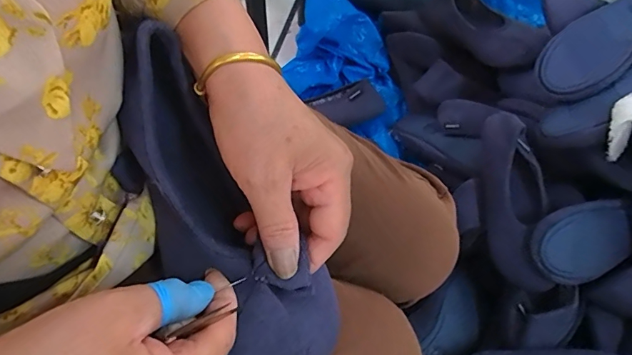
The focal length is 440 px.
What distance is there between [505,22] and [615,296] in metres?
0.477

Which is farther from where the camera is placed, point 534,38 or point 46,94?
point 534,38

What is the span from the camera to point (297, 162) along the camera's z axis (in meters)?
0.234

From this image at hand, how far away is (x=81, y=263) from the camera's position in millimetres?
280

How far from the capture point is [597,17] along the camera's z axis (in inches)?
24.65

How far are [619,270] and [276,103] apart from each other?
24.25 inches

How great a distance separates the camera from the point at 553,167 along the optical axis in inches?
26.80

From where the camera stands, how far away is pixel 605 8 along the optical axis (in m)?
0.644

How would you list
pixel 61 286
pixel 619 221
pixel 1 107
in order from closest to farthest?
pixel 1 107, pixel 61 286, pixel 619 221

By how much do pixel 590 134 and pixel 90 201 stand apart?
62.2 centimetres

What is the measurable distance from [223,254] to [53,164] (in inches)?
4.06

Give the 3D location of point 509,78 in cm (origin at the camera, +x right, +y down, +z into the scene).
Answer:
(33.1, -16.9, 75.2)

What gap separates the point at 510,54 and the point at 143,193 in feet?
2.237

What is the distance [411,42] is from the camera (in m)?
0.893

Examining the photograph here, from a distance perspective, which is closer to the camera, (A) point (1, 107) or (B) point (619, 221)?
(A) point (1, 107)

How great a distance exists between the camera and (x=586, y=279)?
0.605 metres

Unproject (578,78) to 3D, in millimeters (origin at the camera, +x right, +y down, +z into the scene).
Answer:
(373, -141, 628)

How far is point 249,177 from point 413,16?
77.4cm

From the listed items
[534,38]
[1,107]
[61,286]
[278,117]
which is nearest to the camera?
[1,107]

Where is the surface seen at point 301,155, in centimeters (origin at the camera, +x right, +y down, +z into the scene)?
(-0.8, -1.2, 23.4)

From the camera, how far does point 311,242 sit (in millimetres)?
258

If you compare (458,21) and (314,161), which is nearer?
(314,161)

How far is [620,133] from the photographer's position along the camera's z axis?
57.1 centimetres
